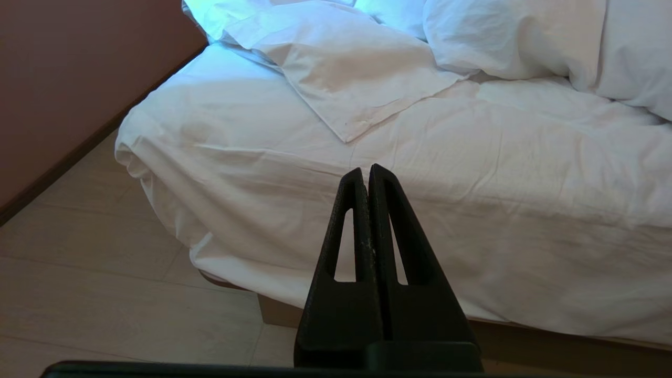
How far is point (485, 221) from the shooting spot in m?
0.45

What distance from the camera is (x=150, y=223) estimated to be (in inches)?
41.82

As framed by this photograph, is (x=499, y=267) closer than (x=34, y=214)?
Yes

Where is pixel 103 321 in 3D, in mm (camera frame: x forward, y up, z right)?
(864, -330, -589)

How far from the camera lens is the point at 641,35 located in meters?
0.51

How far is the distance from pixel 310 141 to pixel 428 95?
20.6 cm

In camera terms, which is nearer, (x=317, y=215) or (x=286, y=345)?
(x=317, y=215)

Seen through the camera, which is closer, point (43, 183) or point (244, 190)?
point (244, 190)

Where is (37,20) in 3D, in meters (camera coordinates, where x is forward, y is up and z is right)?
(1.152, 0.574, -1.000)

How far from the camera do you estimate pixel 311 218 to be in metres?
0.49

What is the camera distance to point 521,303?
1.634ft

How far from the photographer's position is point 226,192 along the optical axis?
488 millimetres

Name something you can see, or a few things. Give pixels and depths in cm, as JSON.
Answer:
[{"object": "floor", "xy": [105, 294], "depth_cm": 91.4}, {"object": "hanging mattress sheet", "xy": [472, 210], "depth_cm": 44.0}]

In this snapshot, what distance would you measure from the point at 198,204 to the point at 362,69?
1.061 ft

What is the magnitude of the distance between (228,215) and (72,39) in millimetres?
1280

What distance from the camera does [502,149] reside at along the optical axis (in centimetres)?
44.5

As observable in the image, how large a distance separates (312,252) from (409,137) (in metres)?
0.22

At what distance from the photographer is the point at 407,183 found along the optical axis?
440 millimetres
